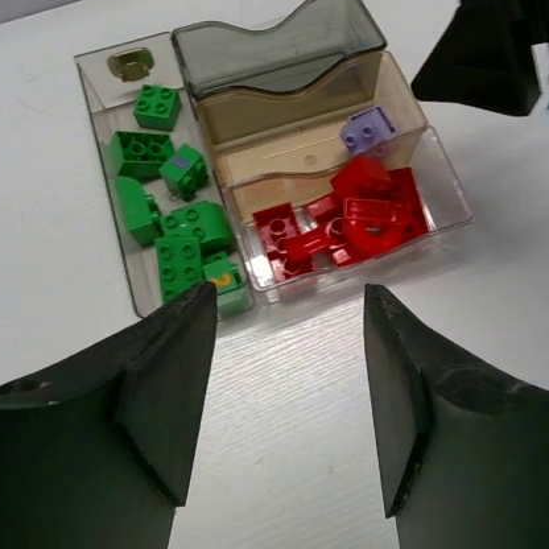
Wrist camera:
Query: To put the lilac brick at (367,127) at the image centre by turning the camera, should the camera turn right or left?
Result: right
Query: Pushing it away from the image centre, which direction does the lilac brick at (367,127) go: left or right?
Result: right
